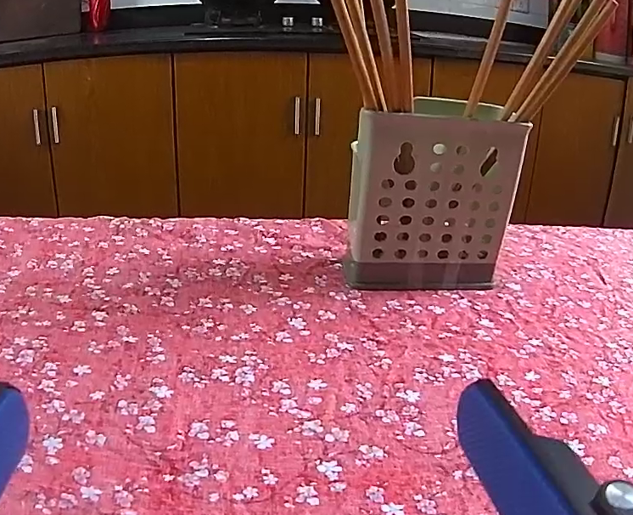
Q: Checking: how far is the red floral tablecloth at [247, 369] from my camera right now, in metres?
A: 0.312
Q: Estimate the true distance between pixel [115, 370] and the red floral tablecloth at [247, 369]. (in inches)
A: 3.2
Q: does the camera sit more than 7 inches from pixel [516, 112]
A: Yes.
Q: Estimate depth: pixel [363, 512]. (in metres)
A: 0.223
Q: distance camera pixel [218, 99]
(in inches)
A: 54.3
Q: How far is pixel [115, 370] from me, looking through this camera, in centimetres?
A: 29.8
